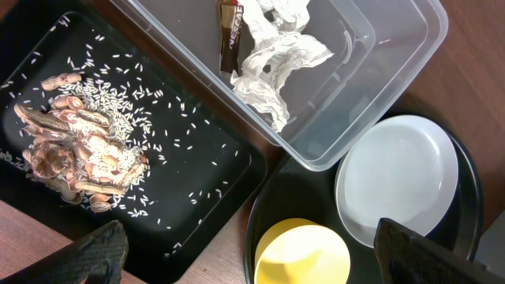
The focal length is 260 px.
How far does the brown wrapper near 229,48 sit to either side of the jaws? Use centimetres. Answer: left: 2.4 cm
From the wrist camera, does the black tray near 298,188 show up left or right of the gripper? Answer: right
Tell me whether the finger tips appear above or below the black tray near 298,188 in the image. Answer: below
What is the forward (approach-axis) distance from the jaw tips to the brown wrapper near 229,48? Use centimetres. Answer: about 19.6 cm
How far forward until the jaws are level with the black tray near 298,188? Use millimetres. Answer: about 203 mm
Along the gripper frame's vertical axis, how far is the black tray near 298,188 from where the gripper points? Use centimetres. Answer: down: 12.9 cm
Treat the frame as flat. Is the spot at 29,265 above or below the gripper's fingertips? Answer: below
